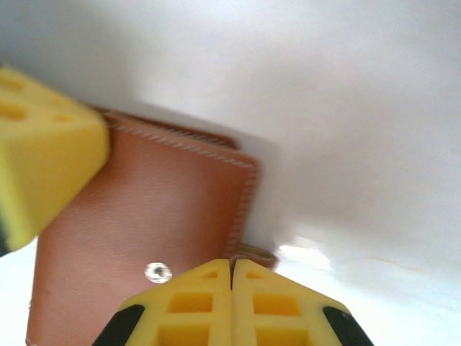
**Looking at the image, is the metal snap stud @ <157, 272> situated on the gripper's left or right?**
left

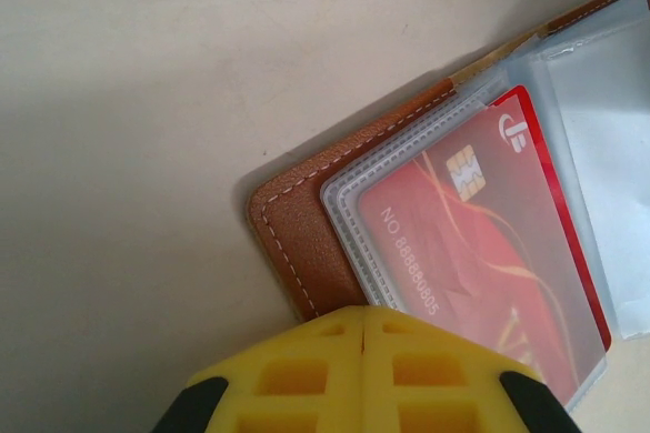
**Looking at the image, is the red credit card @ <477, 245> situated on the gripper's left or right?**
right

